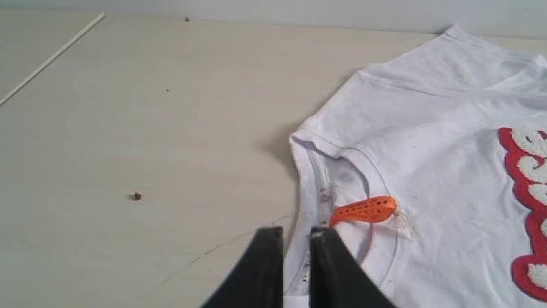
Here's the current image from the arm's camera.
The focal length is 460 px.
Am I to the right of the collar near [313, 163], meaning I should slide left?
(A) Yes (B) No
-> B
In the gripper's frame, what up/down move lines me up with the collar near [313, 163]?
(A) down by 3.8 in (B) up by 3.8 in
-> A
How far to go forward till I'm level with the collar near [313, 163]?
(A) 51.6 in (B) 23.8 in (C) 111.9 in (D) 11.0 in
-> D
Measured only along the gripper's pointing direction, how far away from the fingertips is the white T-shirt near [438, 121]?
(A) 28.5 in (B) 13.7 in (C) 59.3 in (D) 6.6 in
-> B
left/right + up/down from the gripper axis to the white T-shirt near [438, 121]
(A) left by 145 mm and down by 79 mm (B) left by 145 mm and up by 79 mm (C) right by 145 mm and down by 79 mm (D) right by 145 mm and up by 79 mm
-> C
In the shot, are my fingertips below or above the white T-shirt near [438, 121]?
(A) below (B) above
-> A
